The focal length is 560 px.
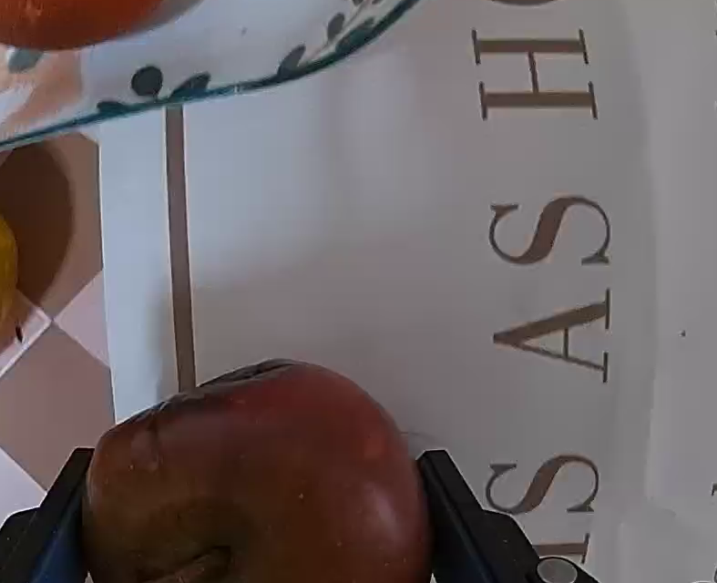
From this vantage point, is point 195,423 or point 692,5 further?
point 692,5

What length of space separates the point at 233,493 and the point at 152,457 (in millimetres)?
14

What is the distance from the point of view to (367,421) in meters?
0.093

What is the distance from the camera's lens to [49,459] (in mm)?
142

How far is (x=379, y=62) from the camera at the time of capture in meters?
0.125

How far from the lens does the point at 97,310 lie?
13.7cm

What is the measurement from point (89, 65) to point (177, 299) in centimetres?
6.4

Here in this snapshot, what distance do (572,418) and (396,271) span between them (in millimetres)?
54

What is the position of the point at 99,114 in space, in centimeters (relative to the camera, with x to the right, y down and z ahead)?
(-5.2, -3.7, 10.3)

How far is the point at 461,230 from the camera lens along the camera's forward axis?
125 millimetres

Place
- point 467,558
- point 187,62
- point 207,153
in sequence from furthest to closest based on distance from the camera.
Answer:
point 207,153 → point 187,62 → point 467,558

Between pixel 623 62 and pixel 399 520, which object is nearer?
pixel 399 520

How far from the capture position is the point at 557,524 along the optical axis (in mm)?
126

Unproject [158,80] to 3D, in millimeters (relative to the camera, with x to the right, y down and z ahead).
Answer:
(-40, -45, 107)

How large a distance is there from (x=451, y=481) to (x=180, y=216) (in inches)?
3.45

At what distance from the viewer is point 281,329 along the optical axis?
13.1 centimetres

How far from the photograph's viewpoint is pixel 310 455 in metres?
0.083

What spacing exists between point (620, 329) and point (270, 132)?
94 mm

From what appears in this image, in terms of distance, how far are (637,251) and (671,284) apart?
12mm

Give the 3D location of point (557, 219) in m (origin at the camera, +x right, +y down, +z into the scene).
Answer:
(0.046, -0.016, 0.123)

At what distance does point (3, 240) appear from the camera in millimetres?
117

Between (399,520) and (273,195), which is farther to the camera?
(273,195)

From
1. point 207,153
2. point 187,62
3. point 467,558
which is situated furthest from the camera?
point 207,153
